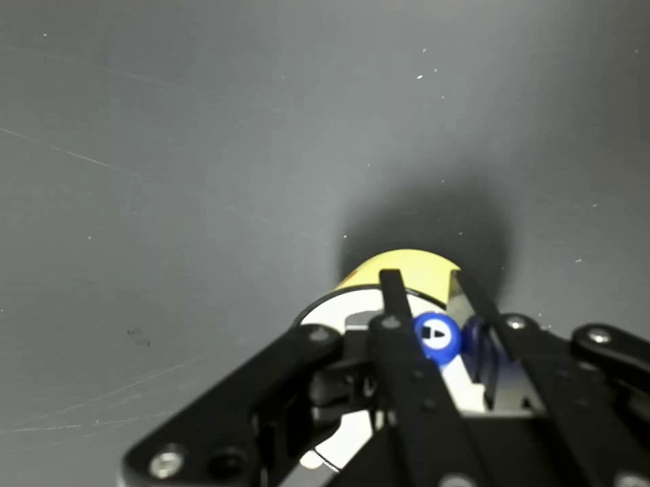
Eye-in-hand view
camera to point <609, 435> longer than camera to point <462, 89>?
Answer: no
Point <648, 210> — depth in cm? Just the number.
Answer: 23.8
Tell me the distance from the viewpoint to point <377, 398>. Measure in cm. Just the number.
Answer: 11.0
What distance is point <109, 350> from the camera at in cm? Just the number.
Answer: 36.2
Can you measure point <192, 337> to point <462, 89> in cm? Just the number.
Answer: 23.0
